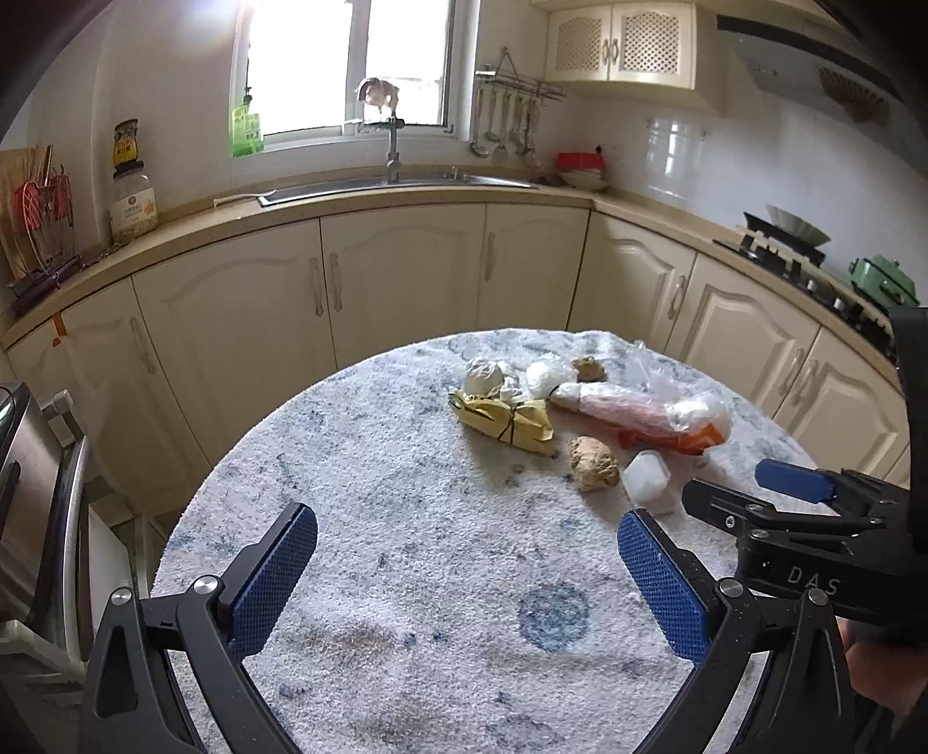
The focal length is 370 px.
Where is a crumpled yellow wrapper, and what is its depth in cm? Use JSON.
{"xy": [505, 422], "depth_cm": 24.0}
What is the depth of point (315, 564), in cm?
17.4
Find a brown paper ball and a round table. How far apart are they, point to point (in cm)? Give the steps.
Brown paper ball: at (593, 463), depth ~ 21.3 cm
Round table: at (406, 522), depth ~ 20.1 cm
Difference in the image plane ~ 11.5 cm
Depth difference = 21.3 - 20.1 = 1.2 cm
Straight-line distance = sqrt(difference in the image plane**2 + depth difference**2) = sqrt(11.5**2 + 1.2**2) = 11.6 cm
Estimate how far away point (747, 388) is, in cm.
78.4
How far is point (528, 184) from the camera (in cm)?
101.9
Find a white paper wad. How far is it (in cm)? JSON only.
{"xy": [485, 376], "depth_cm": 25.9}
